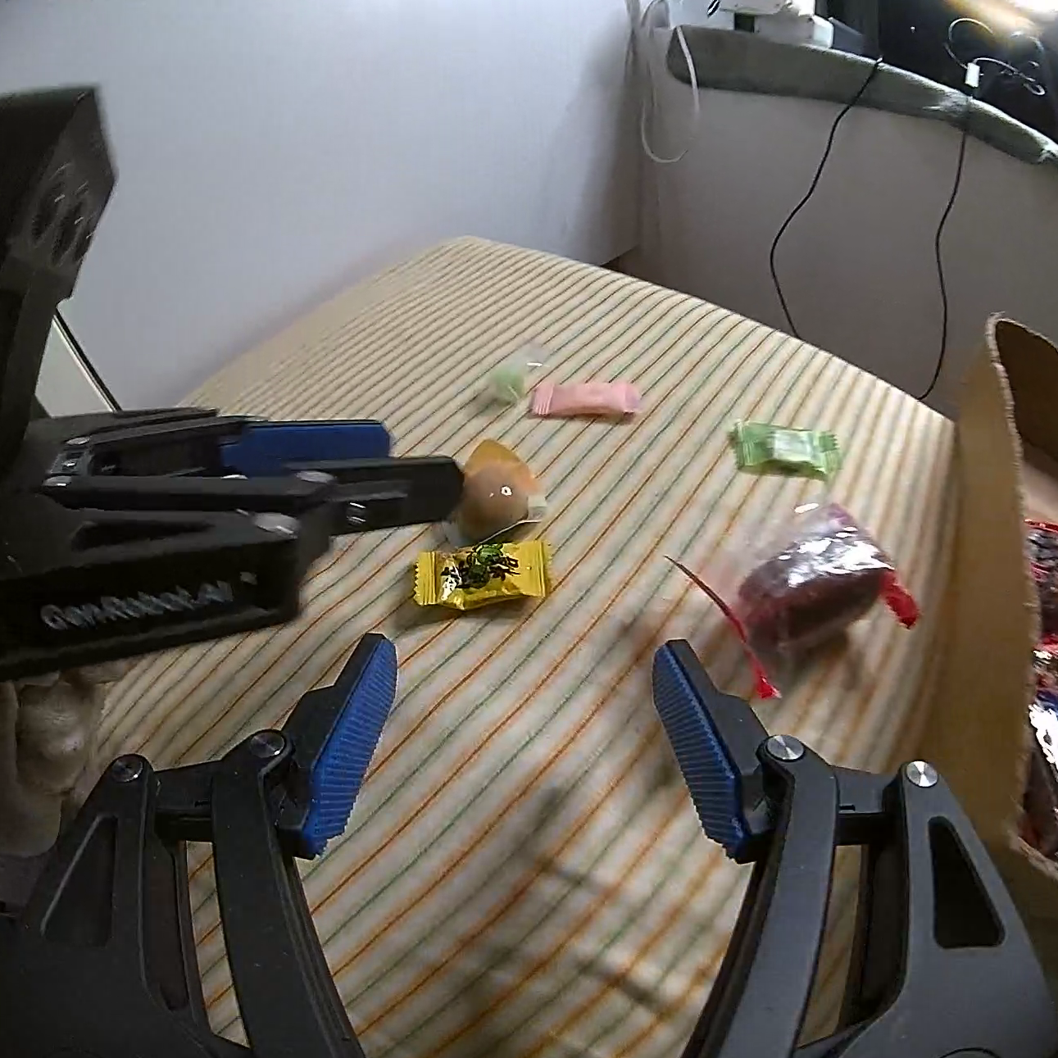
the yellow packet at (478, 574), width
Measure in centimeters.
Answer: 2.1 cm
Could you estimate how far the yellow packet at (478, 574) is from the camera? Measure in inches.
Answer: 6.8 in
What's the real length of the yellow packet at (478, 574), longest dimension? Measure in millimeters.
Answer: 47 mm
